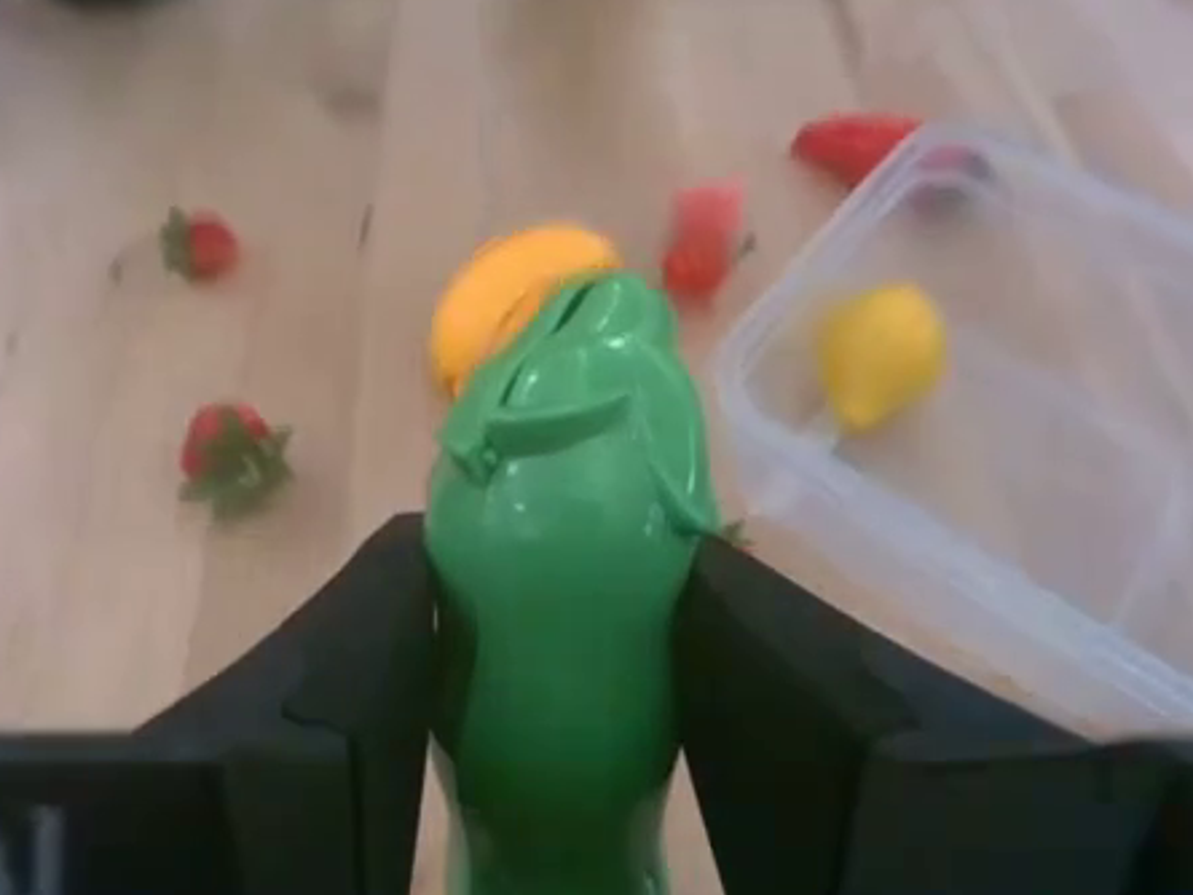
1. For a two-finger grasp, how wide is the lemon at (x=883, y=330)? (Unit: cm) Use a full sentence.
The width of the lemon at (x=883, y=330) is 4.6 centimeters.
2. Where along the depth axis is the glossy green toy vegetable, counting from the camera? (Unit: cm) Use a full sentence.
In camera coordinates, the glossy green toy vegetable has a depth of 8.5 centimeters.
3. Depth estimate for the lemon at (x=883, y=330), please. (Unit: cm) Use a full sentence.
The depth of the lemon at (x=883, y=330) is 30.0 centimeters.
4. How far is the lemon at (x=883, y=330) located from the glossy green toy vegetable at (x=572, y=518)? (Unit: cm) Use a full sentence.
Between the lemon at (x=883, y=330) and the glossy green toy vegetable at (x=572, y=518), the distance is 25.6 centimeters.
